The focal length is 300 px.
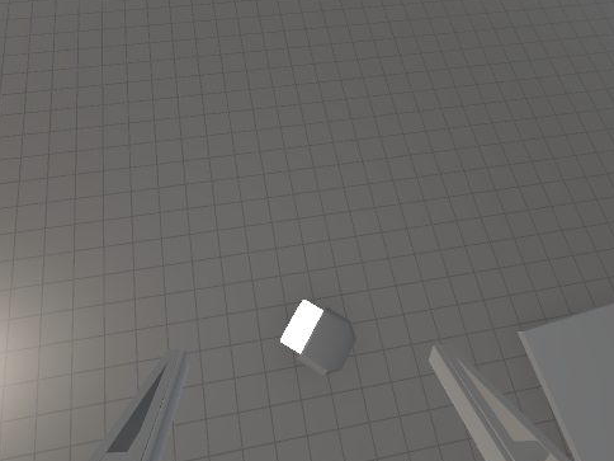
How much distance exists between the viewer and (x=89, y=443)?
12.3cm

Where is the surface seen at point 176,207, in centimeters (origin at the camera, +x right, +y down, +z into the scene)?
(-7.5, -1.3, 16.0)

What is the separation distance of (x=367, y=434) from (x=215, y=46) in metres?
0.245

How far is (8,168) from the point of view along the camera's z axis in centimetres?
15.3

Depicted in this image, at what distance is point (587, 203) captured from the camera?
0.646 ft

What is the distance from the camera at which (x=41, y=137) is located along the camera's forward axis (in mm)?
161

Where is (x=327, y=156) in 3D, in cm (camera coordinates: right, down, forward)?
(1.0, -4.5, 18.3)

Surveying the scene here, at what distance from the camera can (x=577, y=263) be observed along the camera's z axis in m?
0.184

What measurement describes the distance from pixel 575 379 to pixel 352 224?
0.134 metres

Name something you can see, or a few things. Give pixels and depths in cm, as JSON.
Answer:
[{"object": "plug", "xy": [320, 338], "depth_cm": 13.7}, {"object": "tile", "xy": [609, 387], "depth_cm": 16.1}]

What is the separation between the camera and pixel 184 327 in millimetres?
143

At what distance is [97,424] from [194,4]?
0.262m

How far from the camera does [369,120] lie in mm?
194

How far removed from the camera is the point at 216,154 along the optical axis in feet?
0.568

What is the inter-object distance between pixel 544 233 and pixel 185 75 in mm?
240
